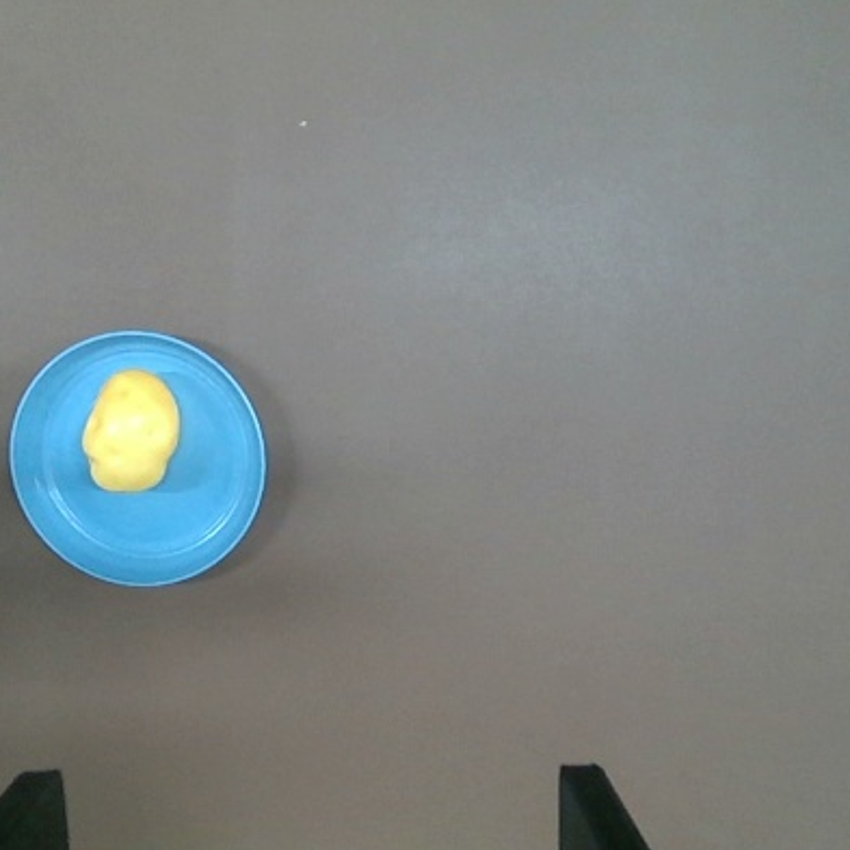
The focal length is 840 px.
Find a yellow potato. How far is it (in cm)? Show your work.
Pixel: (130, 442)
Edges: (107, 490), (156, 376)
Size in the image = √((156 - 107)² + (490 - 376)²) = 124 px
Physical size ≈ 9.2 cm
Depth = focal length × physical size / size in the image = 840 × 9.2 / 124 = 62.3 cm
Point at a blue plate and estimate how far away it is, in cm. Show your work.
Pixel: (158, 537)
Edges: (138, 331), (138, 585)
Size in the image = 585 - 331 = 254 px
Physical size ≈ 19.8 cm
Depth = focal length × physical size / size in the image = 840 × 19.8 / 254 = 65.5 cm
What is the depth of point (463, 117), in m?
0.614
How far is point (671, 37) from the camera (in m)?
0.601
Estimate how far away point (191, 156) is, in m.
0.624
